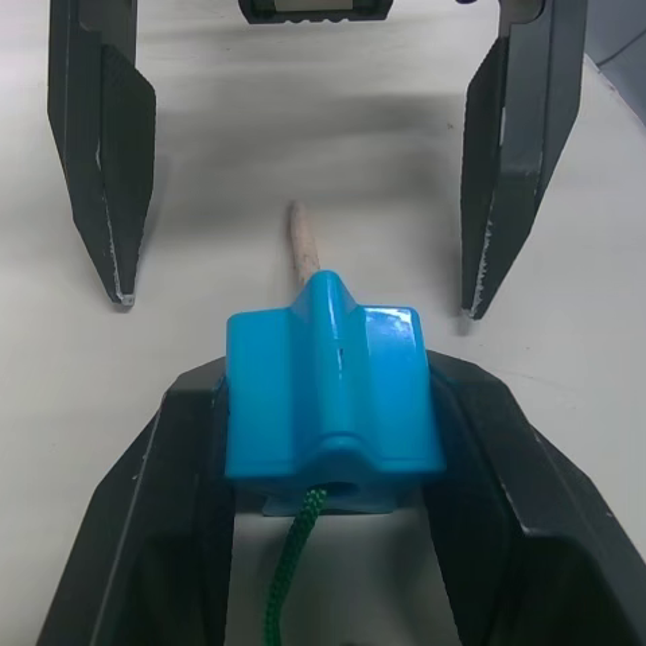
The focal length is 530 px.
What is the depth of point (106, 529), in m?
0.06
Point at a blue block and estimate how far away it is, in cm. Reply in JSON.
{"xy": [326, 370], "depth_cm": 7.4}
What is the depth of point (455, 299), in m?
0.12
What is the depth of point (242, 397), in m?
0.08
